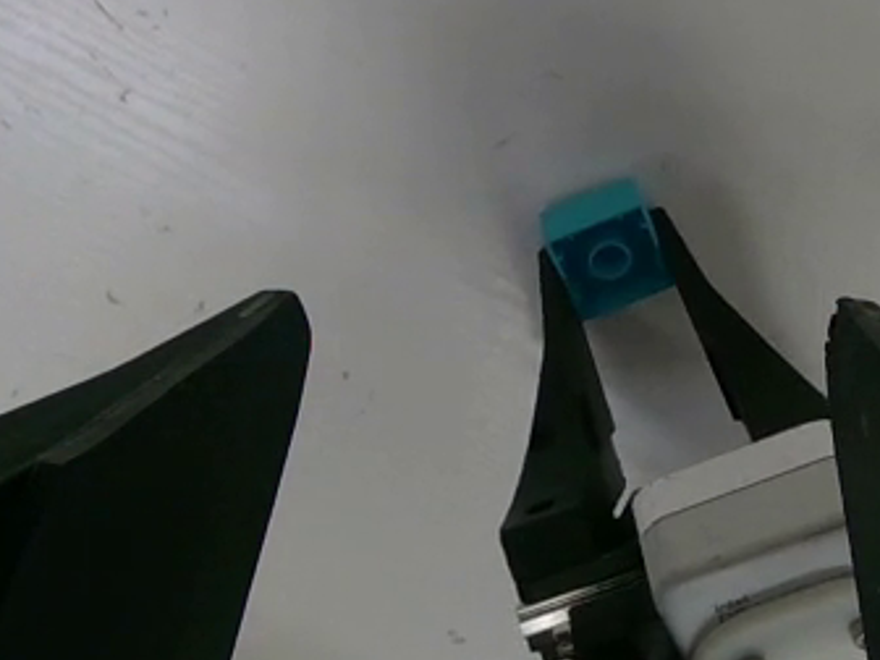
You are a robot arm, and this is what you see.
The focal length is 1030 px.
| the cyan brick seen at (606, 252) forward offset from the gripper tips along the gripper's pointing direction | 10.4 cm. |
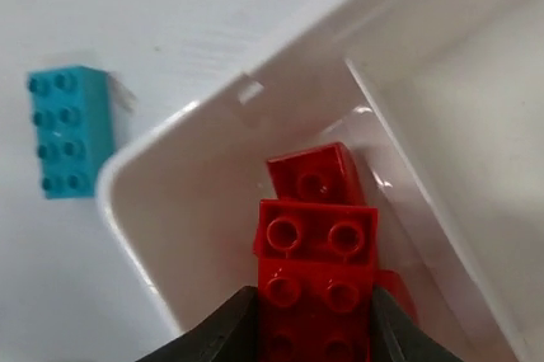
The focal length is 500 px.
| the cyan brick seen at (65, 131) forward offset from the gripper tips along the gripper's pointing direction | 11.3 cm. |
